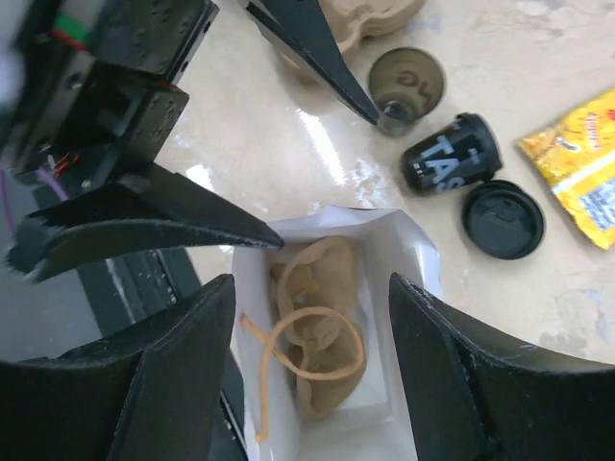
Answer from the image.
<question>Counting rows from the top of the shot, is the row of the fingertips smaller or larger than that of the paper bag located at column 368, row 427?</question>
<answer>Smaller</answer>
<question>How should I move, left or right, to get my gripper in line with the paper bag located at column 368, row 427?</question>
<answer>Right</answer>
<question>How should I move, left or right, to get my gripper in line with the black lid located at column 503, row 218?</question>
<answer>Right</answer>
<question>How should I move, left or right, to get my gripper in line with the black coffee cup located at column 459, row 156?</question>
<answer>Right</answer>
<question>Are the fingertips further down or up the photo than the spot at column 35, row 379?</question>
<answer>Up</answer>
